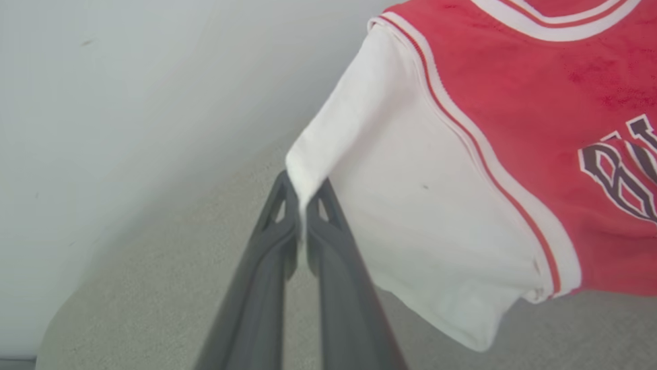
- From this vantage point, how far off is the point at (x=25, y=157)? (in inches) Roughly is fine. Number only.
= 14
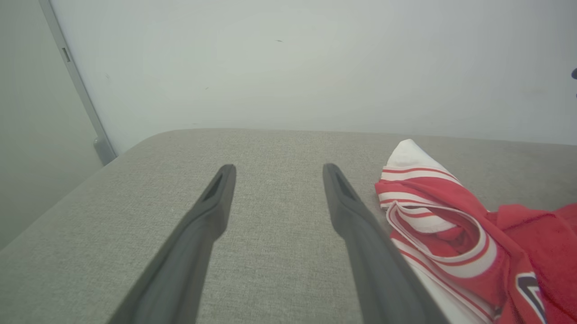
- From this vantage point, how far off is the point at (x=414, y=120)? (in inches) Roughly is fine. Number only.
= 23
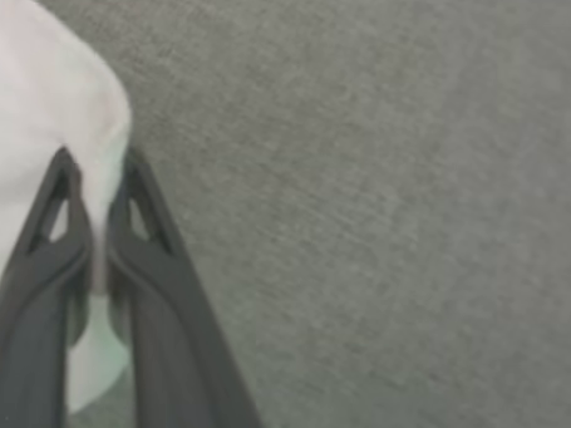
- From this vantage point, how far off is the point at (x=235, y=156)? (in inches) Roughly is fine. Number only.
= 6
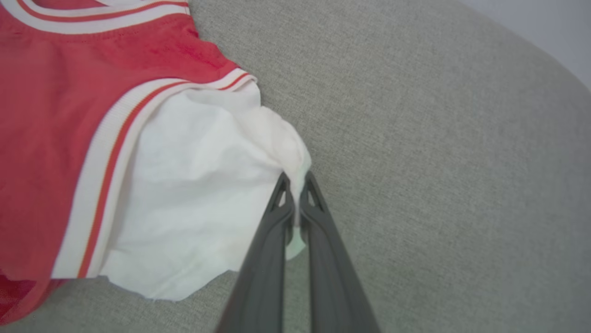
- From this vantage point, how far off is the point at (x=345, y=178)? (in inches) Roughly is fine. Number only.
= 6
